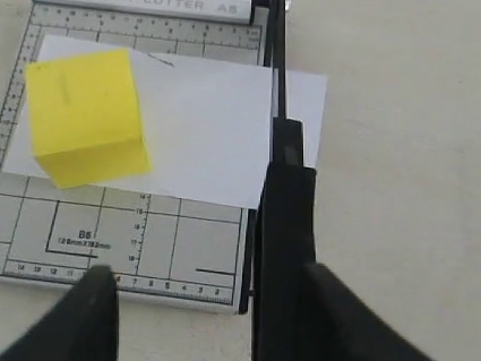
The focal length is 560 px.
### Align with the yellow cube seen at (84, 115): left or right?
Left, no doubt.

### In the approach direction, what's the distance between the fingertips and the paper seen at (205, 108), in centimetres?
About 27 centimetres along the axis.

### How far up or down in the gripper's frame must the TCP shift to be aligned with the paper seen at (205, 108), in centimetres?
Go 3 centimetres down.

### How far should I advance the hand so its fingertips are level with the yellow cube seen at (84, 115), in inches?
Estimated 8 inches.

